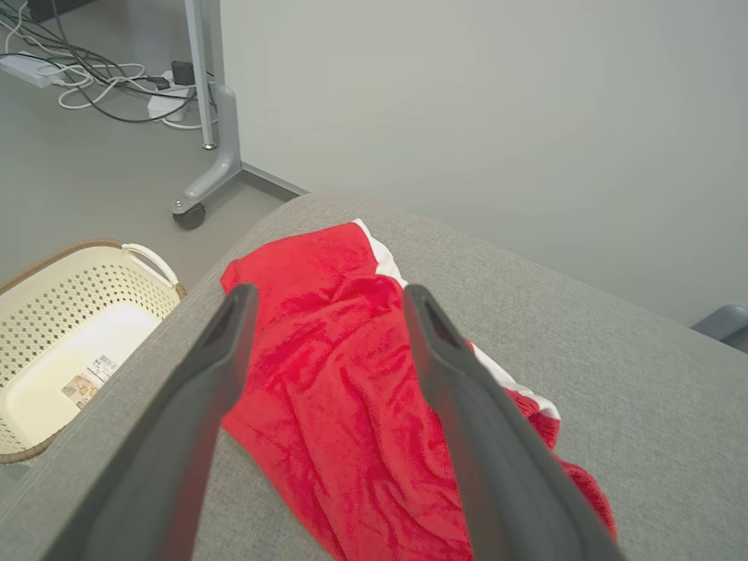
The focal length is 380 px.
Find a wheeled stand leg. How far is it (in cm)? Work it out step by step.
Position in the image: (188, 205)
Opposite edges: (190, 229), (235, 110)
Apparent size = sqrt((235 - 190)**2 + (229 - 110)**2) = 127 px
Physical size ~ 27.5 cm
Distance = focal length * physical size / apparent size = 380 * 27.5 / 127 = 82.3 cm
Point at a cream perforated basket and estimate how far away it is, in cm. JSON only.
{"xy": [60, 324], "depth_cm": 59.5}
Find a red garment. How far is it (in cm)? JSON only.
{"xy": [333, 423], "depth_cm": 22.3}
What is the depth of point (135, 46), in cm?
135.3
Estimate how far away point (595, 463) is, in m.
0.247
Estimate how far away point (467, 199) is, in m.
0.669
